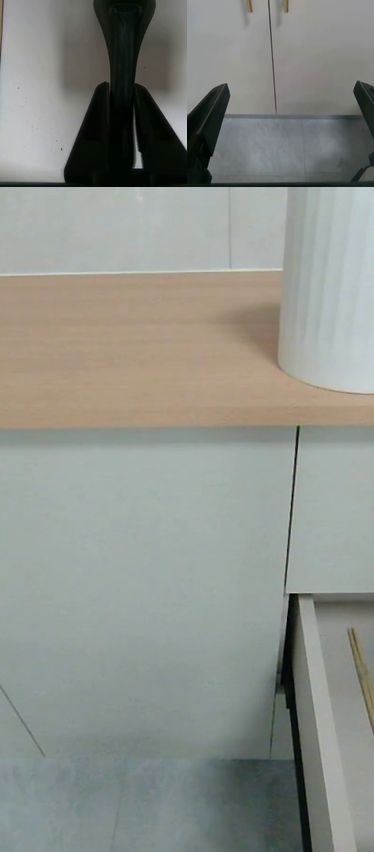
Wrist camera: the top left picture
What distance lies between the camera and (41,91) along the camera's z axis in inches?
6.59

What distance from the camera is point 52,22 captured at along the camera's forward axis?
0.15 m

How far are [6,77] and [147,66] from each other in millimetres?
132

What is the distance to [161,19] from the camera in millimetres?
142

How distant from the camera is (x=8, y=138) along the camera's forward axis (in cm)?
18.2

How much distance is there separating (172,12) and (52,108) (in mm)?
141

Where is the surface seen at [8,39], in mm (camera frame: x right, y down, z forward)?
(-76, -49, 160)

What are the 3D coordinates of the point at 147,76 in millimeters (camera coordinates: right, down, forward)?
(50, -16, 152)

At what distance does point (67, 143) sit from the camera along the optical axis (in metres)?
0.18

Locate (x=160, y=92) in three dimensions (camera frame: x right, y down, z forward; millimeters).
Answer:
(64, -1, 155)

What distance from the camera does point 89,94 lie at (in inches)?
6.39

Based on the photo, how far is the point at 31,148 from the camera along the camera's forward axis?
182 millimetres

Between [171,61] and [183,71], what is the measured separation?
15 mm

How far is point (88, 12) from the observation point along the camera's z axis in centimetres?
14.6

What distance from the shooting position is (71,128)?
0.17m

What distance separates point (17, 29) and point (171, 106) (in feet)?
0.52

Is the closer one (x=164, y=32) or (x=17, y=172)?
(x=164, y=32)

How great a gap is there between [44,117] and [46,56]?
0.06 meters
